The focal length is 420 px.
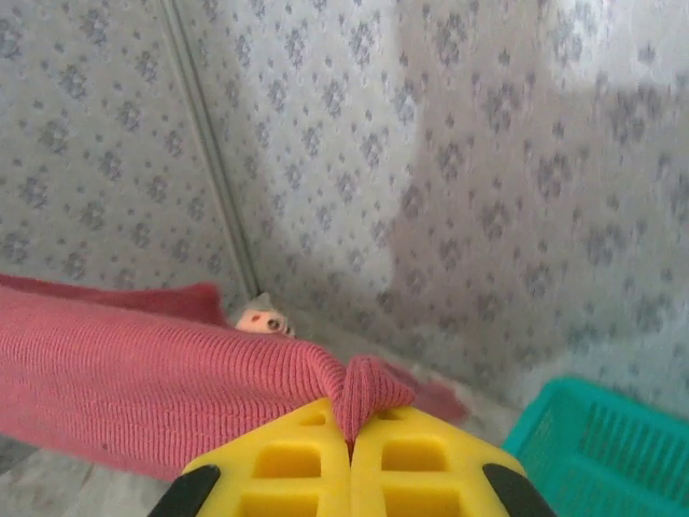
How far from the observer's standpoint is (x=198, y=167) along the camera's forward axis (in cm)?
80.3

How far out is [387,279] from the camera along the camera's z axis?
675 mm

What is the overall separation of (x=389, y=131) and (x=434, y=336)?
1.061 ft

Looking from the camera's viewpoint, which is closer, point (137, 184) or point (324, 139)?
point (324, 139)

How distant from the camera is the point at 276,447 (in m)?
0.071

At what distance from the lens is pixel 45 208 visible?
631 millimetres

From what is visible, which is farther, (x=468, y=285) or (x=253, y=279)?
(x=253, y=279)

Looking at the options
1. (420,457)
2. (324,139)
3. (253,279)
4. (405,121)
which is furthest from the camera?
(253,279)

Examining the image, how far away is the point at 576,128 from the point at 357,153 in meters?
0.280

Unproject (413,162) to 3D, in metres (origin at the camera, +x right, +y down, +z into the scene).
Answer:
(0.086, -0.123, 0.533)

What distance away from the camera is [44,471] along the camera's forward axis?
625mm

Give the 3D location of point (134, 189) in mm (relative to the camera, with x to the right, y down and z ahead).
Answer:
(-366, -121, 722)

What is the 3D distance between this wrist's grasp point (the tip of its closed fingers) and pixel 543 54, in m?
0.409

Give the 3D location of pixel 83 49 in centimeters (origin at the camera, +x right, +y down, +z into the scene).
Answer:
(-38.7, -30.9, 61.3)

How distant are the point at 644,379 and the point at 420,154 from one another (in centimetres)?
36.3

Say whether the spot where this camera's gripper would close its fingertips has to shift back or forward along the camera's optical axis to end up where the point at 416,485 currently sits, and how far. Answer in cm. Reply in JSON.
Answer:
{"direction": "back", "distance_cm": 3.5}

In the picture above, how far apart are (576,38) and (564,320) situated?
0.999ft

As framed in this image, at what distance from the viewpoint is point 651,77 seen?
0.341m

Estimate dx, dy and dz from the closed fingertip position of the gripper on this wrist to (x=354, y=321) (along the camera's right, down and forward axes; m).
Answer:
(0.015, 0.082, 0.696)

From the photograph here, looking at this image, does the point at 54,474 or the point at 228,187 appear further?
the point at 228,187

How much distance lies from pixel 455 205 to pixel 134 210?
55.0 centimetres

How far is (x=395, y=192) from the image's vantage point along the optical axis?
1.892ft

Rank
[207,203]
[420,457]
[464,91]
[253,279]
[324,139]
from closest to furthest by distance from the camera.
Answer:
1. [420,457]
2. [464,91]
3. [324,139]
4. [207,203]
5. [253,279]

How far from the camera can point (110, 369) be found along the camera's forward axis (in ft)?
0.388

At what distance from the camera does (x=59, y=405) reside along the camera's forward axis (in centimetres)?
12.9

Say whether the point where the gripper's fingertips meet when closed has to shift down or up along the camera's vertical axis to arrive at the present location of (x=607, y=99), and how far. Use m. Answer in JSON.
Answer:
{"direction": "up", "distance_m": 0.176}

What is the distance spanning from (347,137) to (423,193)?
13.7 centimetres
